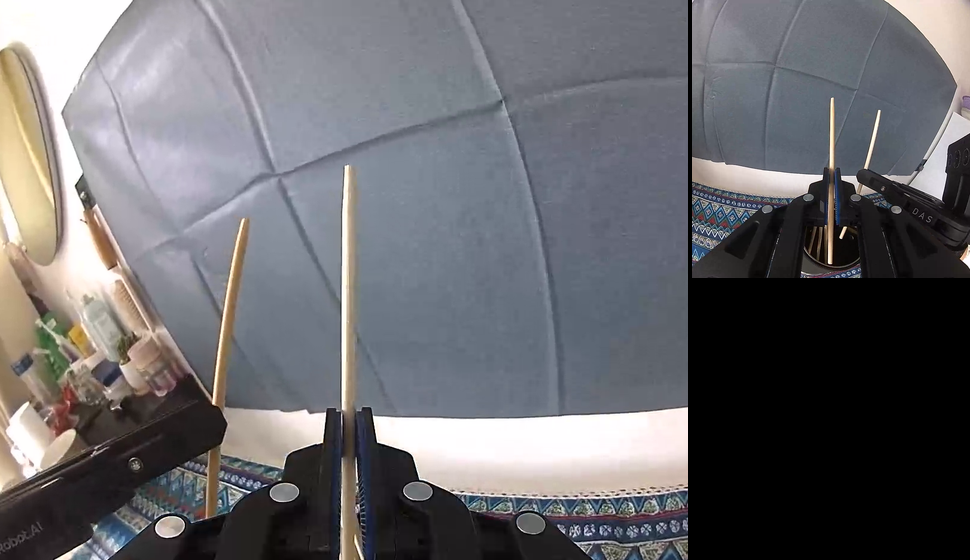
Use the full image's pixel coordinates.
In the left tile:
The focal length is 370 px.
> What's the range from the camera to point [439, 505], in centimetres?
6.7 cm
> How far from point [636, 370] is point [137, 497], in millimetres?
686 mm
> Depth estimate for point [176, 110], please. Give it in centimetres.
35.1 cm
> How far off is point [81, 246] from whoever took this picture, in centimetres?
59.5 cm
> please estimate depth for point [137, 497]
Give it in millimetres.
446 mm
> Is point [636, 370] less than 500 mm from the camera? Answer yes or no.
yes
